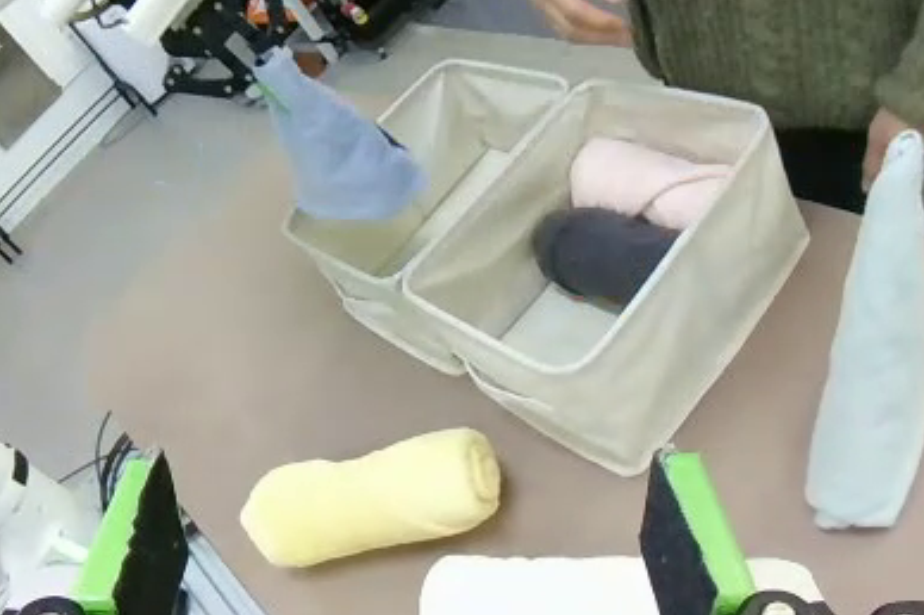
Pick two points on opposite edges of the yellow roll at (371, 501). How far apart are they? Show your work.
True size ≈ 7.8 cm
Endpoints: (362, 458), (381, 547)
Size in pixels = √((381 - 362)² + (547 - 458)²) = 91 px
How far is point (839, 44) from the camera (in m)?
0.661
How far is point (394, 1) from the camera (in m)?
3.420
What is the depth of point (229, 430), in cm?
95.1
